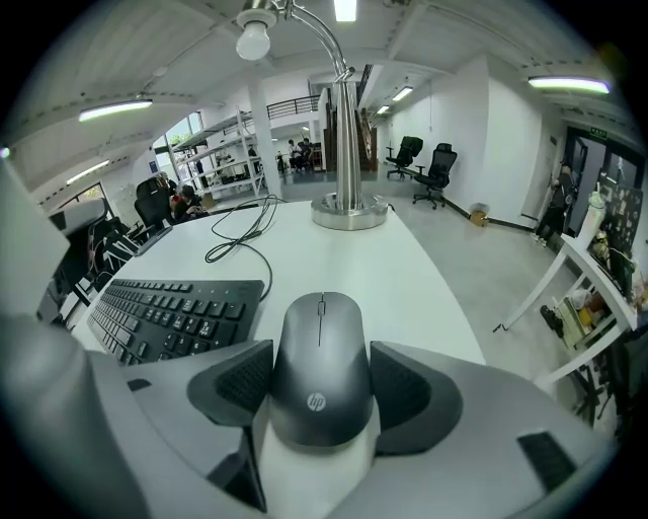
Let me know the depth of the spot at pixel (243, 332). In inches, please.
Depth: 4.7 inches.

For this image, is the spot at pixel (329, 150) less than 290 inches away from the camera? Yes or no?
yes

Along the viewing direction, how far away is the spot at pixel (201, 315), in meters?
Looks like 0.126 meters.

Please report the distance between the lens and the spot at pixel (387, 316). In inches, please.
Its depth is about 5.5 inches.

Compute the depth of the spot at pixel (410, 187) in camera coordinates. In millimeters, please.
2805 millimeters.

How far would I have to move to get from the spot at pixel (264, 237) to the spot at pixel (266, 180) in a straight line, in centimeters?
Looks like 334.5 centimeters.

